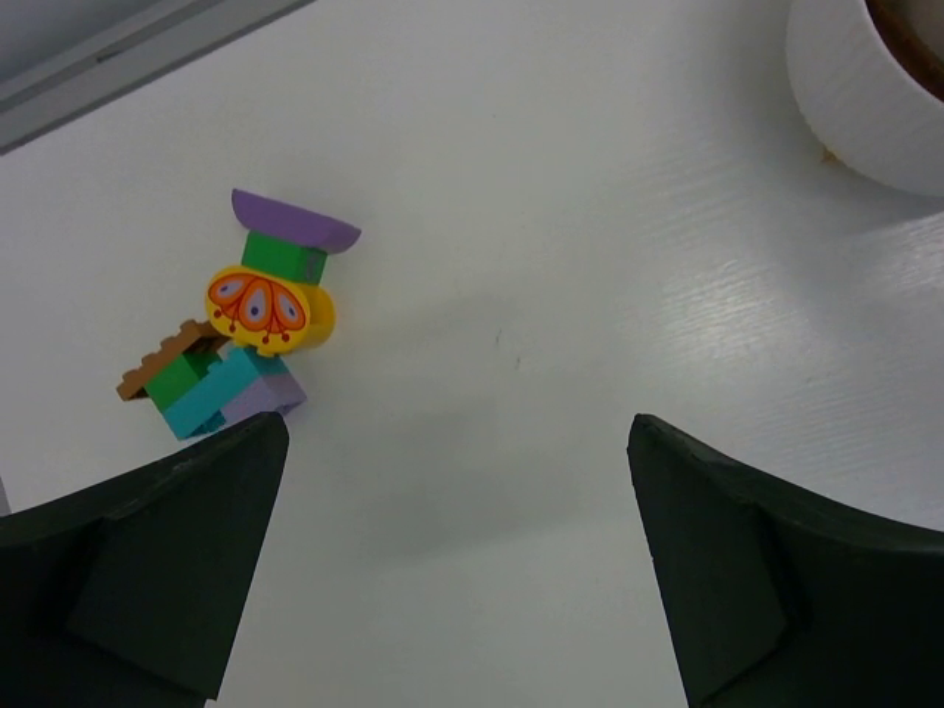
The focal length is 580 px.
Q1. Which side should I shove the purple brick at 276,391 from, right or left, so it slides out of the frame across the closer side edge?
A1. right

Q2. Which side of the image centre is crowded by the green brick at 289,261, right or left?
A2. left

